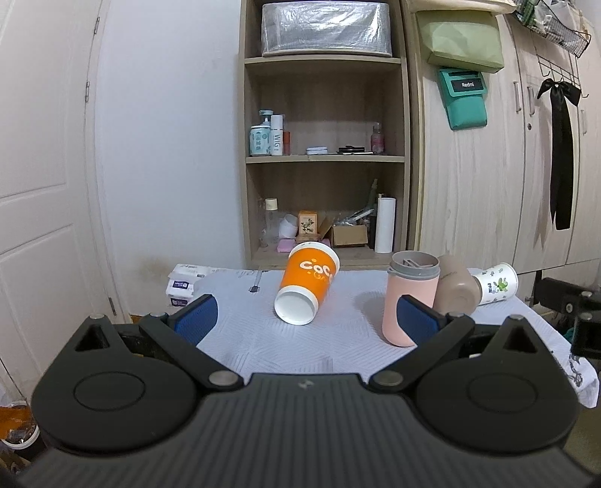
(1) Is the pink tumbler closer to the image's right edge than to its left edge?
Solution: Yes
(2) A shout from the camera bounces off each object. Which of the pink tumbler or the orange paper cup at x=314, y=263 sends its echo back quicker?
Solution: The pink tumbler
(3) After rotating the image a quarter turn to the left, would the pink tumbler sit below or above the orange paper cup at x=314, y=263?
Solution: Above
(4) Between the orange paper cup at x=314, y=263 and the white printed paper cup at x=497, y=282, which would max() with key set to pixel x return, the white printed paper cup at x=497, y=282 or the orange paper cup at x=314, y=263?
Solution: The white printed paper cup
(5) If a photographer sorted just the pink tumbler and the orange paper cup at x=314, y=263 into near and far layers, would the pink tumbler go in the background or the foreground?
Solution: The foreground
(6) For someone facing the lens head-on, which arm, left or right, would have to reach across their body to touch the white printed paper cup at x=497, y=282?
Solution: Right
